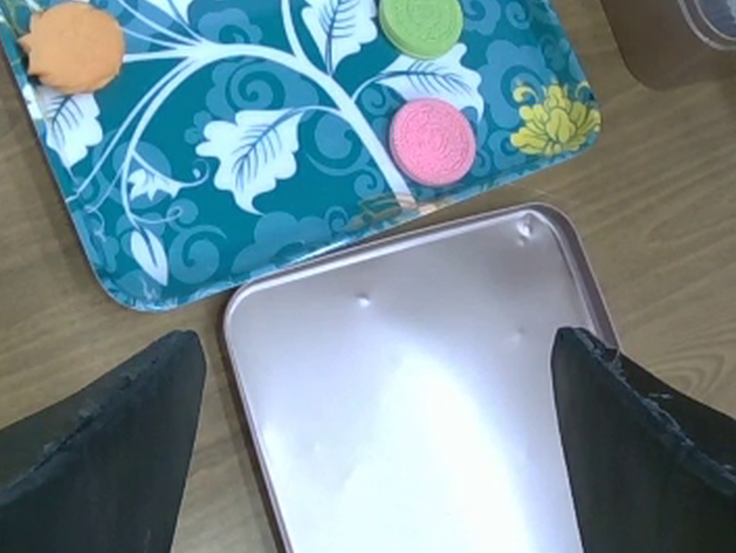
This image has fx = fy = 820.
The spot at (691, 437) is how far from the camera? 9.3 centimetres.
Does the spot at (449, 266) or the spot at (676, 535) sit farther from the camera? The spot at (449, 266).
how far between the spot at (703, 407) and the spot at (449, 266) 29.0 centimetres.
